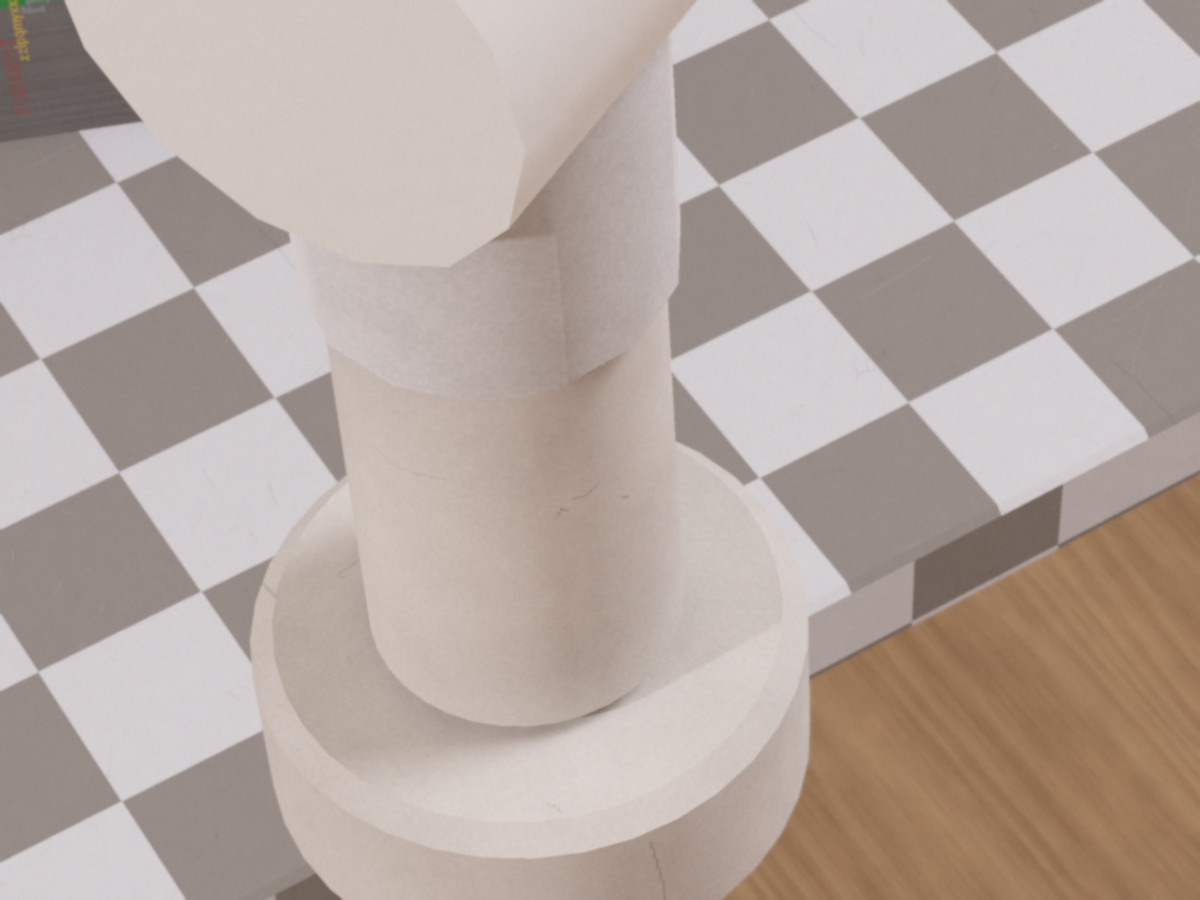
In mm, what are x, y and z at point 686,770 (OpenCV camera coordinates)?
(13, 46, 574)

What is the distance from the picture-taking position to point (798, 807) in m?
1.983

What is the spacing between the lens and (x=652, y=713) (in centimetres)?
58.0

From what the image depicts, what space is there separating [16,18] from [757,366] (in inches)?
7.96

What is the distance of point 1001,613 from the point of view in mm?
2054

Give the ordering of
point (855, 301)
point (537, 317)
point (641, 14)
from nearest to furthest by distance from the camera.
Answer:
1. point (641, 14)
2. point (537, 317)
3. point (855, 301)

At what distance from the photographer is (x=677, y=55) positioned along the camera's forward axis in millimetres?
1018

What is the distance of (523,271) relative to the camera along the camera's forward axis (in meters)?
0.500

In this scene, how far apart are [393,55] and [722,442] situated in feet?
1.615

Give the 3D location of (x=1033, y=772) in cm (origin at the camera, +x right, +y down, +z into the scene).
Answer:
(21.7, 16.2, 199.1)

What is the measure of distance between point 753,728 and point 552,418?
76 mm

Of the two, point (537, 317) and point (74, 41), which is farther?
point (74, 41)

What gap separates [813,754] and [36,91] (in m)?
1.065

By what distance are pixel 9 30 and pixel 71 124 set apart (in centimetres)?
3.7

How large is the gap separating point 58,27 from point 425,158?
1.762 feet

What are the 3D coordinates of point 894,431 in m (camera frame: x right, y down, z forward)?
(0.070, -0.004, 0.937)

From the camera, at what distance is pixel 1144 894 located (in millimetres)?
1943

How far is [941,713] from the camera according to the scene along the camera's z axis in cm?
201.5

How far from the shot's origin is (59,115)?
100.4 cm

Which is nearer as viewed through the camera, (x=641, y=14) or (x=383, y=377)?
(x=641, y=14)

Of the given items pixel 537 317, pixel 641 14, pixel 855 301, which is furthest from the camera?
pixel 855 301

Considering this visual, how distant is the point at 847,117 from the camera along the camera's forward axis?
100.2 centimetres
